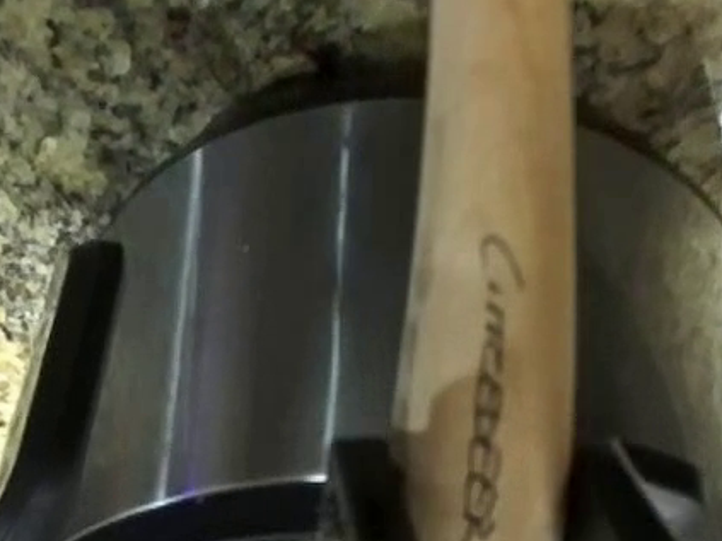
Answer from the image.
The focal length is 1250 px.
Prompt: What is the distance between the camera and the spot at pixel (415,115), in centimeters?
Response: About 37.1 cm.

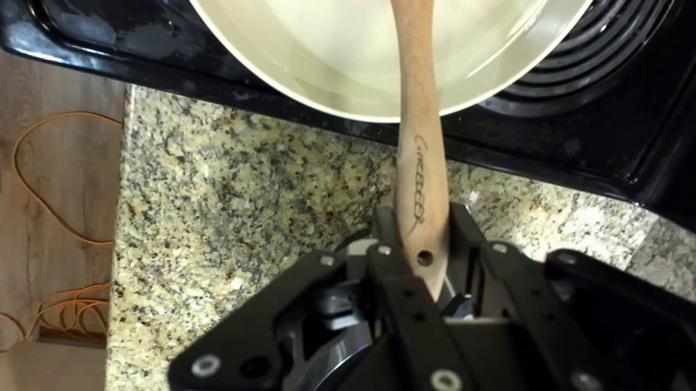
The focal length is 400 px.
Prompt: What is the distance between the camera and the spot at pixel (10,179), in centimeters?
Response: About 121.8 cm.

